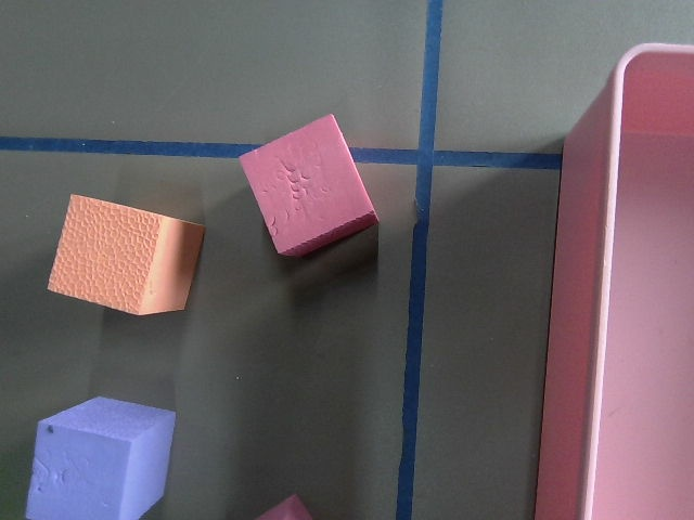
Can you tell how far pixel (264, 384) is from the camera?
Estimated at 34.4 centimeters.
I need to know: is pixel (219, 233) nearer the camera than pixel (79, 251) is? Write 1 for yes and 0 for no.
0
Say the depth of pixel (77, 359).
The camera is 36.0 centimeters from pixel (77, 359).
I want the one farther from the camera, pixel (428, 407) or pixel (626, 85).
Pixel (428, 407) is further.
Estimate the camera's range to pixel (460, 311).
About 33.0 centimeters.
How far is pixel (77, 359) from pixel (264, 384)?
approx 13.9 centimeters
